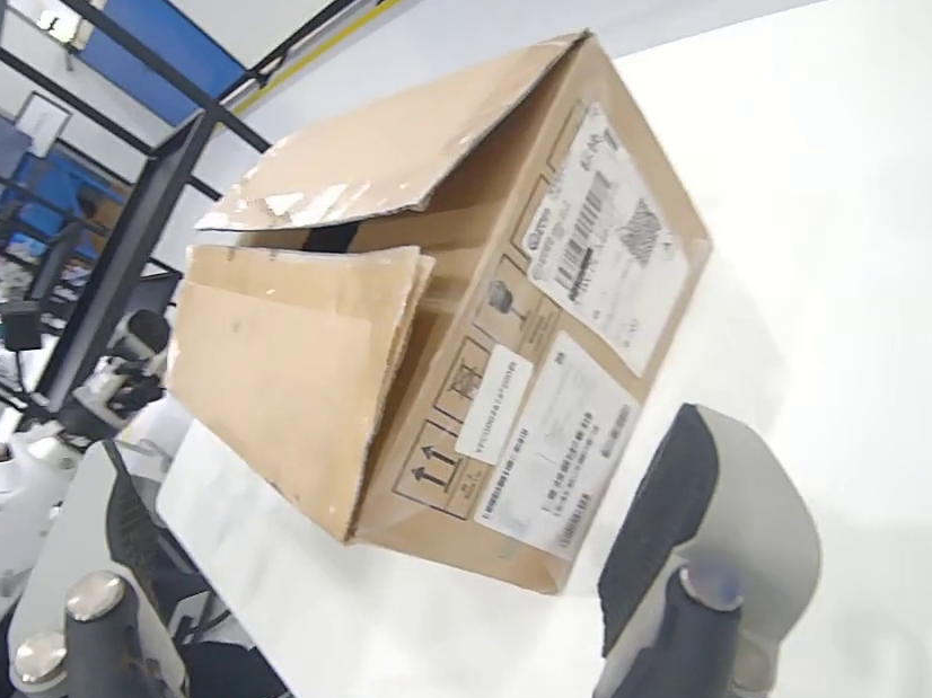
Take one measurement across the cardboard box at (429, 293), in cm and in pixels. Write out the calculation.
True span: about 22.7 cm
Edges: (327, 530), (538, 45)
Span in the image = sqrt((538 - 327)^2 + (530 - 45)^2) = 529 px
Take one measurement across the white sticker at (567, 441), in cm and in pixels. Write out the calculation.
True span: about 9.9 cm
Edges: (521, 540), (602, 367)
Span in the image = sqrt((602 - 521)^2 + (540 - 367)^2) = 191 px
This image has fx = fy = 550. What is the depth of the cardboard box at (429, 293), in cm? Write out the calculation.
Depth = focal length * true span / span in the image = 550 * 22.7 / 529 = 23.6 cm
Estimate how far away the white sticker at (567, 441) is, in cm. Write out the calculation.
Depth = focal length * true span / span in the image = 550 * 9.9 / 191 = 28.5 cm
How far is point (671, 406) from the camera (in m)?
0.311
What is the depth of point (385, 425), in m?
0.224
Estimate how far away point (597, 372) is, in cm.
28.6
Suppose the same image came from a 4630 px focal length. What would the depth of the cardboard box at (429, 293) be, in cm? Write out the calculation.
Depth = focal length * true span / span in the image = 4630 * 22.7 / 529 = 198.7 cm
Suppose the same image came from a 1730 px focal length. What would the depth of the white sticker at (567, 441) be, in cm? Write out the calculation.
Depth = focal length * true span / span in the image = 1730 * 9.9 / 191 = 89.7 cm
